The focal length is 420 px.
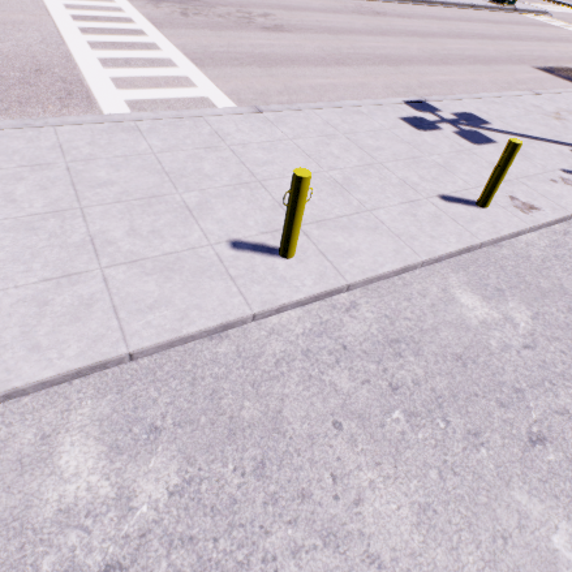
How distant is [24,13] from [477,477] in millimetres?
16018

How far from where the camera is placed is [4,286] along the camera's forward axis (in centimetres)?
433

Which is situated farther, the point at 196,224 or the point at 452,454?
the point at 196,224

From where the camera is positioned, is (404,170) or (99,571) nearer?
(99,571)

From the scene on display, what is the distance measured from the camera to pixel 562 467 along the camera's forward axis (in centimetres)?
397

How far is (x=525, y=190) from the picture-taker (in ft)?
25.4

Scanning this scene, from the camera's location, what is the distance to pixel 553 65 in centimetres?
1801

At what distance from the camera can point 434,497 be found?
11.8ft

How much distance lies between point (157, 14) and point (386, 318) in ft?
48.6

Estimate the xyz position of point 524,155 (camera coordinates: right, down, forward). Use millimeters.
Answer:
(5281, -2911, 9010)

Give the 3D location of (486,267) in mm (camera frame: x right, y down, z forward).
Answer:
(2922, -286, 6042)

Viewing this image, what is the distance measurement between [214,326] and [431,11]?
2882 centimetres

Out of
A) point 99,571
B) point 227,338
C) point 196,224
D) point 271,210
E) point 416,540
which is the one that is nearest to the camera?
point 99,571

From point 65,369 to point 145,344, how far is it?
2.27 ft

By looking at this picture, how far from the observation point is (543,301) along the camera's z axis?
5676 millimetres

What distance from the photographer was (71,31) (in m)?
11.4

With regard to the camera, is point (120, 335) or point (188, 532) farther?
point (120, 335)

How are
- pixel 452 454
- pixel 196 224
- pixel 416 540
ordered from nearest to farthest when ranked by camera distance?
1. pixel 416 540
2. pixel 452 454
3. pixel 196 224

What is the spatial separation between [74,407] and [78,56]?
32.6ft

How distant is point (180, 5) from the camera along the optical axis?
1579cm

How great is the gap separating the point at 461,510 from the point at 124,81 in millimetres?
10223

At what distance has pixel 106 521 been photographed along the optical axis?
124 inches

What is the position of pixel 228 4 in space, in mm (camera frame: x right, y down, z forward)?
(-2492, -12260, 17306)
